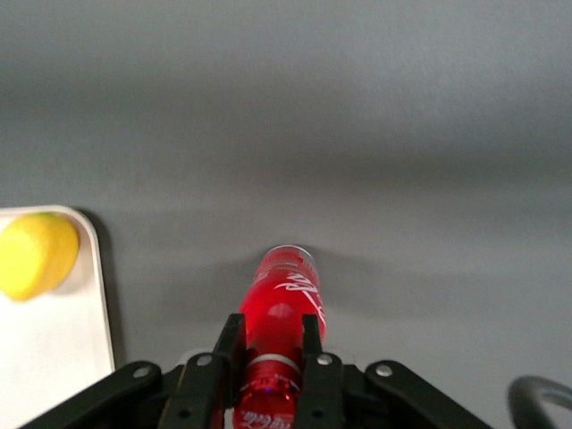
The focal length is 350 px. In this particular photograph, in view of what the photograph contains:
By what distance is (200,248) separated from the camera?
1.022ft

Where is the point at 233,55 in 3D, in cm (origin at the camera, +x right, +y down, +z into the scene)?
(-4.8, -13.6, 29.4)

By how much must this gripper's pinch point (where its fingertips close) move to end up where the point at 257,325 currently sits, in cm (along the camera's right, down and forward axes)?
(-0.5, -0.3, 0.0)

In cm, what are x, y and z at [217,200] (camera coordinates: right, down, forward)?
(-6.4, -1.3, 30.7)

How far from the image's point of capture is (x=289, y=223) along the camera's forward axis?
0.31 m

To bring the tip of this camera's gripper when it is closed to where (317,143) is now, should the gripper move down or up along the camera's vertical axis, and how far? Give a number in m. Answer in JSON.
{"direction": "up", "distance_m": 0.116}

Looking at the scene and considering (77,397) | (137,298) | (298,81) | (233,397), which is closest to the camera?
(77,397)

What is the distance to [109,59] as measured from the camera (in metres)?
0.30

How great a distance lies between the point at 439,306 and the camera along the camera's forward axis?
313mm

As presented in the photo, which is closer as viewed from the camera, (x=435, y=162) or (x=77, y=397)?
(x=77, y=397)

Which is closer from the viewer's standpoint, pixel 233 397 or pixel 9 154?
pixel 233 397

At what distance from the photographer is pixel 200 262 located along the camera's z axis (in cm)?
31.3

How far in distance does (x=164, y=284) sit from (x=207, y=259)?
0.05 meters

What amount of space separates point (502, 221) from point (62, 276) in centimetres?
39.0

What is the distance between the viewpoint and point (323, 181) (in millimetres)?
303

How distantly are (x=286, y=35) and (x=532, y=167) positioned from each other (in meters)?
0.24

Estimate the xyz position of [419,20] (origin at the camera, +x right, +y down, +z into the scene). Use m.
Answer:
(0.109, -0.164, 0.287)

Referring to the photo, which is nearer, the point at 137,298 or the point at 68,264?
the point at 68,264

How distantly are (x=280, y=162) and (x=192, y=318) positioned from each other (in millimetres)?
165

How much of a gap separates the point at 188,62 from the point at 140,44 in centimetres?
4.4

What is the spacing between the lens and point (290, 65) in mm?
293

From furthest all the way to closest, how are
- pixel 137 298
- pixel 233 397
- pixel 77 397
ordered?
pixel 137 298 → pixel 233 397 → pixel 77 397

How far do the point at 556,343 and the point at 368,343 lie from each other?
17.3 centimetres

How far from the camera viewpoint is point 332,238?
0.31 metres

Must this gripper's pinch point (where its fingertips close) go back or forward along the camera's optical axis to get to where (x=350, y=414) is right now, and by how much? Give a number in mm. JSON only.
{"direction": "back", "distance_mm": 59}

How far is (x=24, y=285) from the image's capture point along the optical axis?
26.9cm

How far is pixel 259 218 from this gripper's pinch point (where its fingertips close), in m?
0.16
